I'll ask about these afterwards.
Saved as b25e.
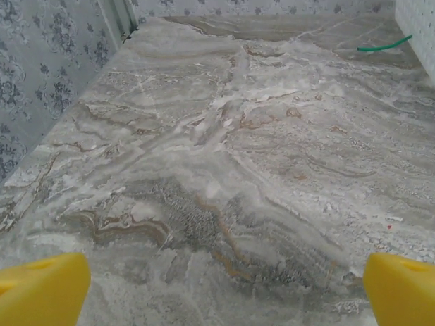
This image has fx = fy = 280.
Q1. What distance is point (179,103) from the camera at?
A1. Maybe 284 mm.

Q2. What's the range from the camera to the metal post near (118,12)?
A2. Estimated at 454 mm.

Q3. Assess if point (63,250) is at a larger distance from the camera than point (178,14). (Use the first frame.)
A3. Nope.

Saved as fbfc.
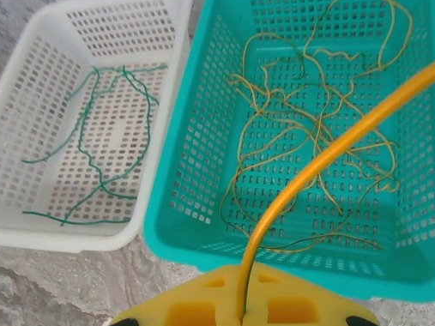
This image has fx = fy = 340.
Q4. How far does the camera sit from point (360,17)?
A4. The camera is 406 mm from point (360,17).

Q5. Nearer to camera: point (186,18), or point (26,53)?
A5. Closer: point (186,18)

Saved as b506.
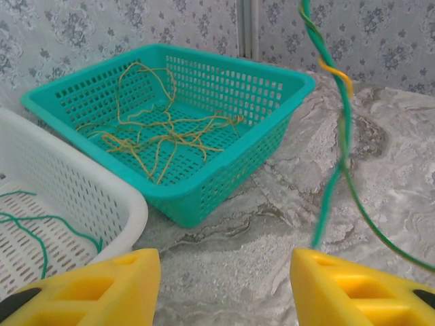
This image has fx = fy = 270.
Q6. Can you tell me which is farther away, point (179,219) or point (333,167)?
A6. Point (333,167) lies farther out.

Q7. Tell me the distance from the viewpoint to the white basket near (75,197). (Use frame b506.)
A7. Somewhere near 285 mm.

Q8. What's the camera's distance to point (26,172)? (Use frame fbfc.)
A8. 480 mm, roughly.

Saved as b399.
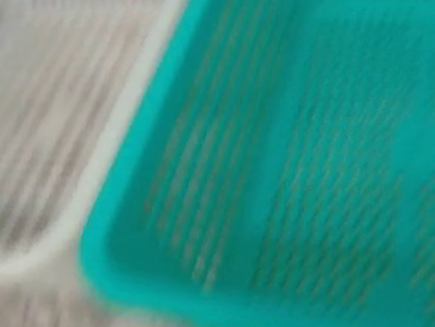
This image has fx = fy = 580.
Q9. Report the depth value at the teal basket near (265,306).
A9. I'd say 215 mm.

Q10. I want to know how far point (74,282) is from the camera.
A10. Its depth is about 330 mm.

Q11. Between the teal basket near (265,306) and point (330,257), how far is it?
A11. 126 mm

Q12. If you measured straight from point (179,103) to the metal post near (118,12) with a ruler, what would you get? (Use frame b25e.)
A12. I get 280 mm.

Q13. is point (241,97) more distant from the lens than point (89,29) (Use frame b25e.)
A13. Nope.

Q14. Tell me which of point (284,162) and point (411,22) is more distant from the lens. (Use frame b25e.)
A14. Point (411,22) is farther.

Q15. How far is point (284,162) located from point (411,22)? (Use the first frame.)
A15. Somewhere around 236 mm.

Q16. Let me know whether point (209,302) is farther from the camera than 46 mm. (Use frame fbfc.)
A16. Yep.

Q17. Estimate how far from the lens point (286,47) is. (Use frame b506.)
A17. Roughly 683 mm from the viewpoint.

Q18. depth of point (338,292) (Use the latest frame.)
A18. Maybe 317 mm.

